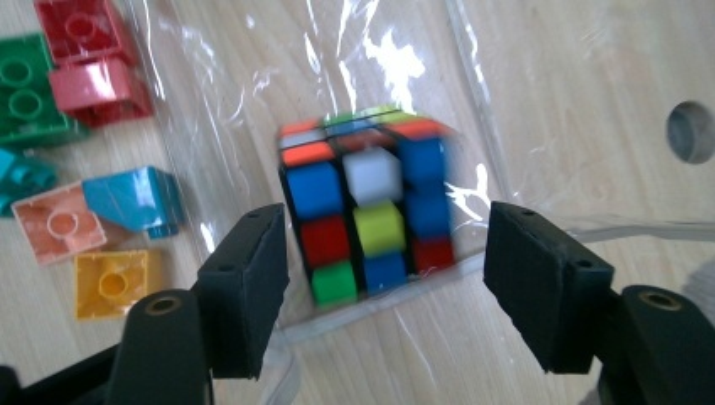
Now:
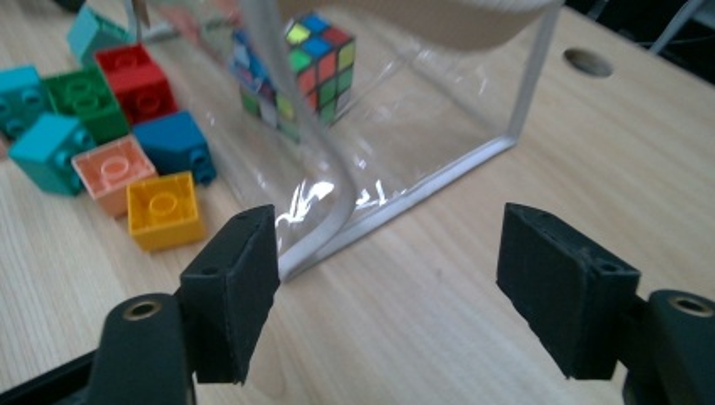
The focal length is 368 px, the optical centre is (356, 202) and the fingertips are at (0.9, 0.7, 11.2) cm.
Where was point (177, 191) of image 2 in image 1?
[130, 270]
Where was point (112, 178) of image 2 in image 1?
[58, 236]
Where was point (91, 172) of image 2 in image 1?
[34, 225]
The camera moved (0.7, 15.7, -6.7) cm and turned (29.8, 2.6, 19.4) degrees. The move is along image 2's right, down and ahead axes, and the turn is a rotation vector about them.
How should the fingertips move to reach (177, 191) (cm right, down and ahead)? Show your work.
Match in image 1: (130, 270)
Lens distortion: small
Without the rotation = (130, 270) rotated by (-29.8, -2.6, -19.4) degrees = (106, 639)
Parallax in y = 639 - 191 = 448 px
Pixels from centre = 639 - 202 = 437 px
Depth = (focal length * move down - pixels from centre * move ahead) / parallax = (368 * 15.7 - 437 * (-6.7)) / 448 = (5777.6 - (-2927.9)) / 448 = 8705.5 / 448 = 19.4 cm
Right of the camera = (x - centre x) * depth / focal length = (177 - 356) * 19.4 / 368 = -9.4 cm
Down from the camera = (y - centre y) * depth / focal length = (191 - 202) * 19.4 / 368 = -0.6 cm
Offset = (right, down, depth) - fingertips = (-9.4, -0.6, 19.4) - (0.9, 0.7, 11.2) = (-10.3, -1.3, 8.2) cm
If I closed now, would that point be between the fingertips? no
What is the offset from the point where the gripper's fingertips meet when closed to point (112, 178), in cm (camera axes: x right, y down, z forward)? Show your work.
Match in image 1: (58, 236)
Lens distortion: small
Without the rotation = (58, 236) rotated by (-29.8, -2.6, -19.4) degrees = (3, 620)
Parallax in y = 620 - 178 = 442 px
Pixels from centre = 620 - 202 = 418 px
Depth = (focal length * move down - pixels from centre * move ahead) / parallax = (368 * 15.7 - 418 * (-6.7)) / 442 = (5777.6 - (-2800.6)) / 442 = 8578.2 / 442 = 19.4 cm
Right of the camera = (x - centre x) * depth / focal length = (112 - 356) * 19.4 / 368 = -12.9 cm
Down from the camera = (y - centre y) * depth / focal length = (178 - 202) * 19.4 / 368 = -1.3 cm
Offset = (right, down, depth) - fingertips = (-12.9, -1.3, 19.4) - (0.9, 0.7, 11.2) = (-13.8, -2.0, 8.2) cm
If I closed now, would that point be between the fingertips? no
